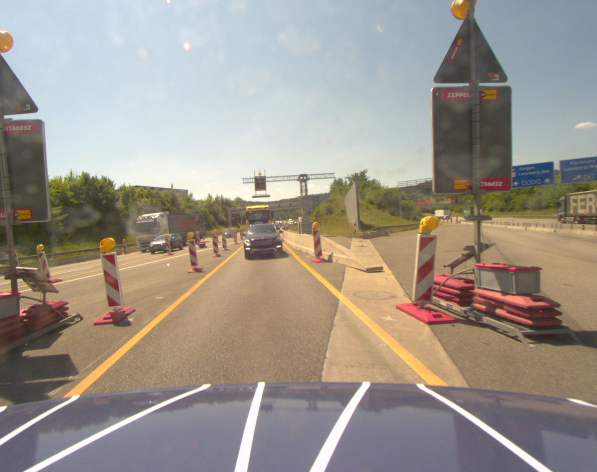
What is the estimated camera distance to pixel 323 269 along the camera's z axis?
1061 cm

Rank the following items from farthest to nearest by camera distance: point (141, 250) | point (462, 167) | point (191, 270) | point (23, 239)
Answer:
point (23, 239) > point (141, 250) > point (191, 270) > point (462, 167)

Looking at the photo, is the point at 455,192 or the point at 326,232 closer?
the point at 455,192

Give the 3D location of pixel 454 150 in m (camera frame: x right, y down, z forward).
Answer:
(2.24, -1.25, 4.82)

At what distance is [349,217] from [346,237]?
28178mm

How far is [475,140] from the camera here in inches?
193

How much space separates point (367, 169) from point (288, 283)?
6870 centimetres

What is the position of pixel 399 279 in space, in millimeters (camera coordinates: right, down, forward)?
(2520, 1107, 8403)

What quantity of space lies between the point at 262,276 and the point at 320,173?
25330 millimetres

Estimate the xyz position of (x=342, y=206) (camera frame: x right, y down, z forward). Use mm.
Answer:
(8001, -5816, 61817)

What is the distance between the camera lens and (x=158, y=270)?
44.5 ft

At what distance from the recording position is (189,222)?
38269 mm

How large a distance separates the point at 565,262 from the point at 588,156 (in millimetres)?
52111

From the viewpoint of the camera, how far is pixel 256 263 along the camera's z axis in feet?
46.4

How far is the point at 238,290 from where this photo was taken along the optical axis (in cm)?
824

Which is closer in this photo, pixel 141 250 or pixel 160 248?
pixel 160 248

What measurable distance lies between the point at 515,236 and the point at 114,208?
51.2 m

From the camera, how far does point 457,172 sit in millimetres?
4878

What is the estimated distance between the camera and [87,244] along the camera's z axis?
37806 millimetres

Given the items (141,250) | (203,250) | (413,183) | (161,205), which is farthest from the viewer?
(161,205)

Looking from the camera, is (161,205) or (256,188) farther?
(161,205)

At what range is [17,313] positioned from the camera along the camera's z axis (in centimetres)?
442

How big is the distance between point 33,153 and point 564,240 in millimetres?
23861
